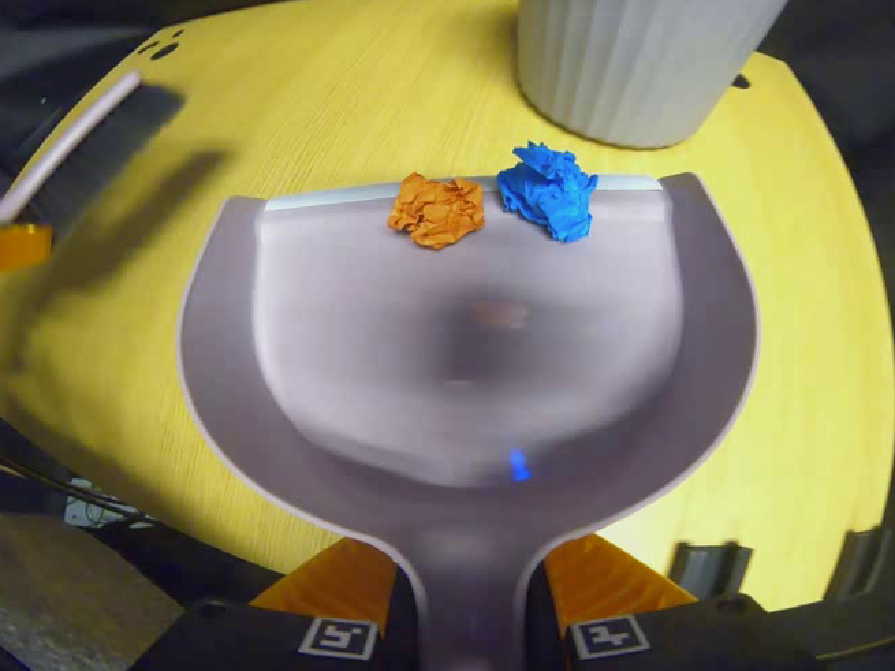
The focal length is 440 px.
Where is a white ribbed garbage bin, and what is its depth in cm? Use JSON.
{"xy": [637, 25], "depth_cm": 16.4}
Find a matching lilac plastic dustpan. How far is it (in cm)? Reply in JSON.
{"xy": [466, 366], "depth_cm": 17.1}
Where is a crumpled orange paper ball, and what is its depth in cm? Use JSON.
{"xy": [437, 209], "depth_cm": 17.5}
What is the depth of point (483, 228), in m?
0.180
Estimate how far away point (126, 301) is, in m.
0.242
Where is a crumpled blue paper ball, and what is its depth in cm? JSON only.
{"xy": [549, 189], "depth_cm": 16.6}
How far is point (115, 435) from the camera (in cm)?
20.9
